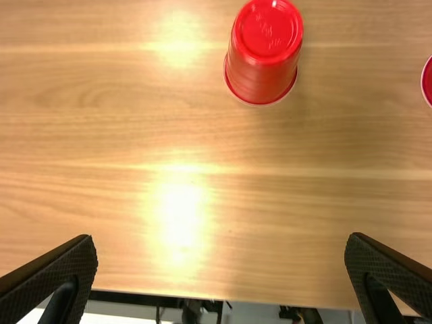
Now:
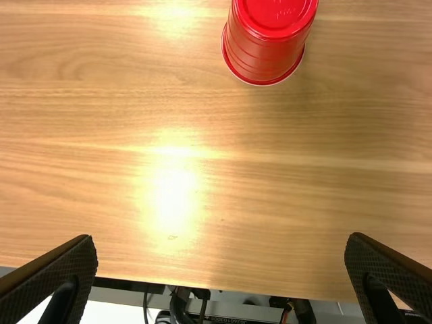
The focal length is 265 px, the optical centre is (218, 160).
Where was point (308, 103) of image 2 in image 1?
[304, 120]
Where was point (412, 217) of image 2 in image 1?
[410, 222]
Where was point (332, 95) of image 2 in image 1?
[325, 112]
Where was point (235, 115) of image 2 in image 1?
[238, 133]
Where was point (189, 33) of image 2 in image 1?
[194, 63]
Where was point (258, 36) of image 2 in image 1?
[254, 63]
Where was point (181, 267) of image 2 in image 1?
[192, 279]
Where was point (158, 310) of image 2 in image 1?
[170, 322]
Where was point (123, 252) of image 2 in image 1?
[137, 266]
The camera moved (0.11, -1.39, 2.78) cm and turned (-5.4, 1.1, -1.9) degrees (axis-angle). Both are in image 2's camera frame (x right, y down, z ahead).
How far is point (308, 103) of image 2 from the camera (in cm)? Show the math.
Match in image 1: (304, 120)
Lens distortion: small
Corrected for the turn = (304, 120) rotated by (5.4, -1.1, 1.9) degrees = (302, 97)
Shift in x = 302 - 308 = -6 px, too small to triangulate
Depth by eye ~ 30.8 cm
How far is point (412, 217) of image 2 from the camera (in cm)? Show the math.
Match in image 1: (410, 222)
Lens distortion: small
Corrected for the turn = (410, 222) rotated by (5.4, -1.1, 1.9) degrees = (397, 202)
Shift in x = 397 - 412 = -15 px
Pixels from centre = 397 - 218 = 179 px
Depth = (focal length * move right - pixels from centre * move ahead) / shift = (265 * 0.11 - 179 * 2.78) / (-15) = (29.15 - 497.62) / (-15) = -468.47 / (-15) = 31.2 cm
